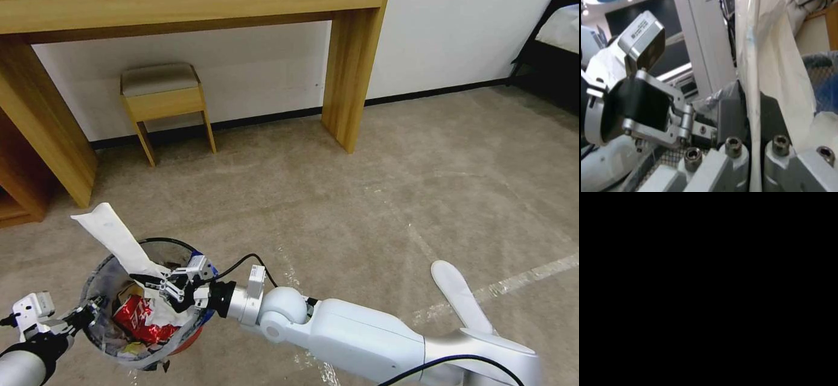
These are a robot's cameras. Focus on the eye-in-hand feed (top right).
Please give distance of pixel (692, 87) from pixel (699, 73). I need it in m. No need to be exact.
1.2
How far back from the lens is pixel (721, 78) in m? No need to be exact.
2.1
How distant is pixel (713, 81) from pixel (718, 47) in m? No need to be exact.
0.3
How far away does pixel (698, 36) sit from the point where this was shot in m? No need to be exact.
1.9
